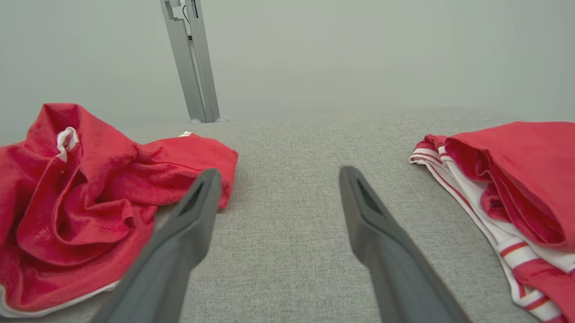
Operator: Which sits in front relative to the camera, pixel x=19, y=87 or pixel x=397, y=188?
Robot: Pixel x=397, y=188
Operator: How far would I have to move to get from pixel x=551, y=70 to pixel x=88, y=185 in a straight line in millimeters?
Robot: 907 mm
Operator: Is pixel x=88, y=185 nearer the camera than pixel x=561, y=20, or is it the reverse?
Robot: Pixel x=88, y=185
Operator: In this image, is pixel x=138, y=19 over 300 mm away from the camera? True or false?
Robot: True
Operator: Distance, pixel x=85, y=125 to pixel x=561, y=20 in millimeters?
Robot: 873 mm
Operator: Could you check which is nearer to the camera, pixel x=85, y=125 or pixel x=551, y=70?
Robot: Pixel x=85, y=125
